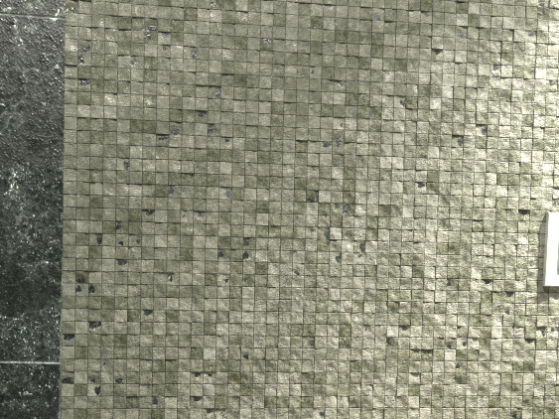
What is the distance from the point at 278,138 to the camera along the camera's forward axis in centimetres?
146

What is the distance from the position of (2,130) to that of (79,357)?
15.0 inches

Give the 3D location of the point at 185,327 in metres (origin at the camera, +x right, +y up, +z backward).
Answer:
(-0.15, -0.19, -1.45)

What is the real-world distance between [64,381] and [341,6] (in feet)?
2.51

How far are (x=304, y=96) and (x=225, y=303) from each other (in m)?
0.37

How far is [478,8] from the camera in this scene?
4.82ft

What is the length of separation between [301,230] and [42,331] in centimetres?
45

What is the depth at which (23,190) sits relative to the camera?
4.73 feet

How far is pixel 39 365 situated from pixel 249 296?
0.35 metres

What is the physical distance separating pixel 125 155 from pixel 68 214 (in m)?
0.13

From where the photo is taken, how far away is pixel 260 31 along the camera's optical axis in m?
1.46

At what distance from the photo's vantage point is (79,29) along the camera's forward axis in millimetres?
1445

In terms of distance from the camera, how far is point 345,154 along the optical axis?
1461 millimetres

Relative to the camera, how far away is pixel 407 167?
146 centimetres

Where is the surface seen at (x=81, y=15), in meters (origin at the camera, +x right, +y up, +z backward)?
(-0.31, 0.31, -1.45)

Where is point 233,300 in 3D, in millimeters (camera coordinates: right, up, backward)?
(-74, -151, -1450)

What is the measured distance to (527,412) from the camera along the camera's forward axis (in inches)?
57.8

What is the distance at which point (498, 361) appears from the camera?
1.47 metres
